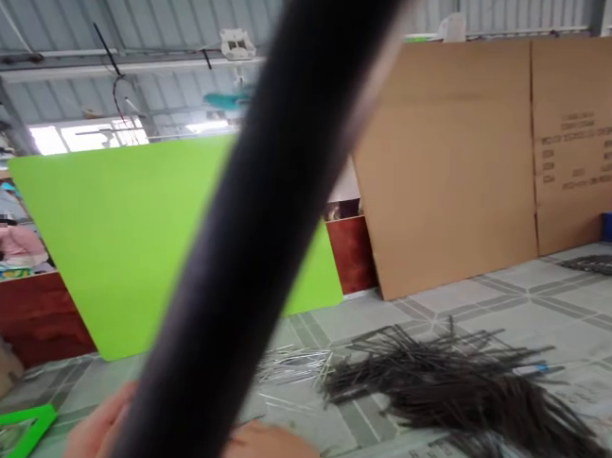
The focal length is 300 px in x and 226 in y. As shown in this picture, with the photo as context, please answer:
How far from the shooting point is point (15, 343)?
0.672 m

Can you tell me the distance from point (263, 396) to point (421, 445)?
0.257 metres

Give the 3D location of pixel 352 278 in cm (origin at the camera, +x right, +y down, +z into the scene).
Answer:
(13.3, 18.8, 82.9)

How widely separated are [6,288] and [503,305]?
1.149 meters

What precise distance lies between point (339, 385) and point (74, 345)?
26.78 inches

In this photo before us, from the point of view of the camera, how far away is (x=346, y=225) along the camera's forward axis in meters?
0.794

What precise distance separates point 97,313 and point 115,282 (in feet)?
0.365

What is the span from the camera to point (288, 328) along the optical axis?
0.717m

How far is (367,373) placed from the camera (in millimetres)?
494

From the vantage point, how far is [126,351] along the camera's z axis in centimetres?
69.1

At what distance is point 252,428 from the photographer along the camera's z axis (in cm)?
30.4

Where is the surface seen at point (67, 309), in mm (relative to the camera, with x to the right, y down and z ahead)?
(-569, 255, 676)

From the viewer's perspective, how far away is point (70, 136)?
3.084 m

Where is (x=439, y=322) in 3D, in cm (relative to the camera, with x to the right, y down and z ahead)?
(30.5, 28.3, 66.0)

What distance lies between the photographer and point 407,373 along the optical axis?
1.595ft

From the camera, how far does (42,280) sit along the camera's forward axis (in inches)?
25.43
